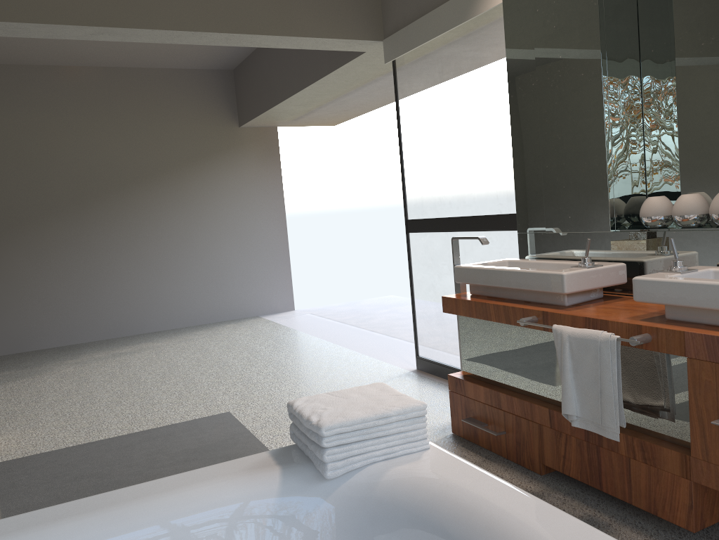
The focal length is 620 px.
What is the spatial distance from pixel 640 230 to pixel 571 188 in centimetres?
40

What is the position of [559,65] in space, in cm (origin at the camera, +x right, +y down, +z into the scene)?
(92, -90, 285)

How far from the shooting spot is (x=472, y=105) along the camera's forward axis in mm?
6093

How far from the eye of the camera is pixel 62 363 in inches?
230

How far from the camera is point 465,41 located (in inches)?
350

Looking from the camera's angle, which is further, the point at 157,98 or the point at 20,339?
the point at 157,98

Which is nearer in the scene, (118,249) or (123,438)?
(123,438)

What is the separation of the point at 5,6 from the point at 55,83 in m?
3.70

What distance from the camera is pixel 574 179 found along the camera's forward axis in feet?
9.34

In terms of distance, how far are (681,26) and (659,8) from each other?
14 cm

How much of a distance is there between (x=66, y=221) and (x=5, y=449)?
12.3 feet

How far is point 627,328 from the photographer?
212 cm

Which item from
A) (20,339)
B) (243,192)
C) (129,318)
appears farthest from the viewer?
(243,192)

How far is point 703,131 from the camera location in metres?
2.52

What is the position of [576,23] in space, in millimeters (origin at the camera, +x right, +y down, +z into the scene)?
(952, -1055, 2737)

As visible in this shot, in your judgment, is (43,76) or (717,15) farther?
(43,76)

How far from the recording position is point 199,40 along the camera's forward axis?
3888mm

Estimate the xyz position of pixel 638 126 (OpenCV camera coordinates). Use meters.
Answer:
(1.23, -0.61, 2.75)

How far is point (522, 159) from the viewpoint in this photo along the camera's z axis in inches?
125

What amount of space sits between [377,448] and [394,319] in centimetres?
503

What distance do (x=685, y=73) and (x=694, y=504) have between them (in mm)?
1673

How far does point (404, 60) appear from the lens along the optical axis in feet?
33.4

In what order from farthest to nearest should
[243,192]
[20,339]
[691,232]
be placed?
[243,192] → [20,339] → [691,232]
